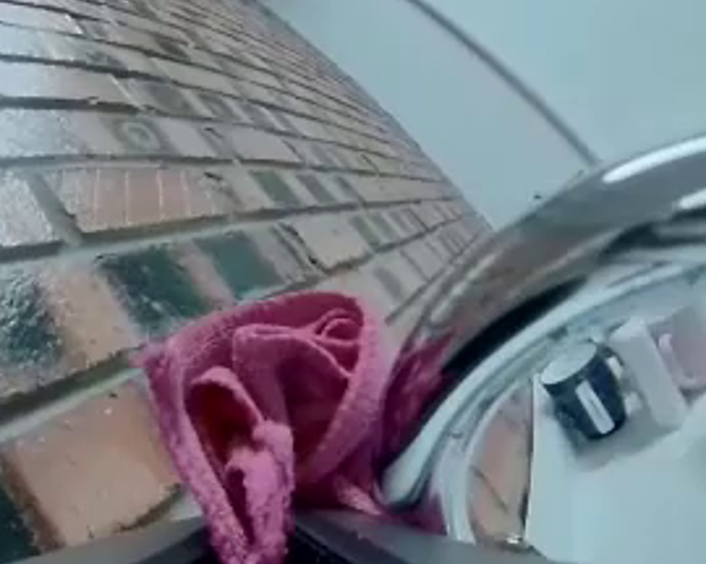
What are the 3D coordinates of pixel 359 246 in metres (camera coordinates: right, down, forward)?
(0.007, -0.034, 0.389)

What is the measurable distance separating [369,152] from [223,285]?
58.5 cm

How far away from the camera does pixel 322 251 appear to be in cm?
32.7

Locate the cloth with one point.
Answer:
(268, 403)

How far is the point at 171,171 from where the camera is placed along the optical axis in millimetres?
240

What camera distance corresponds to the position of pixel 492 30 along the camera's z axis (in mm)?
1232

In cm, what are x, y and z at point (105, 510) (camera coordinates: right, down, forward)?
(-7.6, 7.4, 9.6)

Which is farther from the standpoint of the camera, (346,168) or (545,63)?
(545,63)

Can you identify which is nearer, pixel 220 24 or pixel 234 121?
pixel 234 121

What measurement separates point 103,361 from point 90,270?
4.6 cm

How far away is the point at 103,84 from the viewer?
9.74 inches

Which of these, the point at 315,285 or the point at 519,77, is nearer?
the point at 315,285

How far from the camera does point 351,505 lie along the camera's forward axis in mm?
94

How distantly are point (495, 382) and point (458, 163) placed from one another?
1.404 m

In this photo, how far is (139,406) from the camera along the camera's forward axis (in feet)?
0.423

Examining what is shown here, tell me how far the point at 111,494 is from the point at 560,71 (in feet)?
5.003

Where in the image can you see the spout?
(647, 204)

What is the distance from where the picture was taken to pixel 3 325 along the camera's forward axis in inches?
4.10

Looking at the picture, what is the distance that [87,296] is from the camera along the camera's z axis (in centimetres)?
13.9
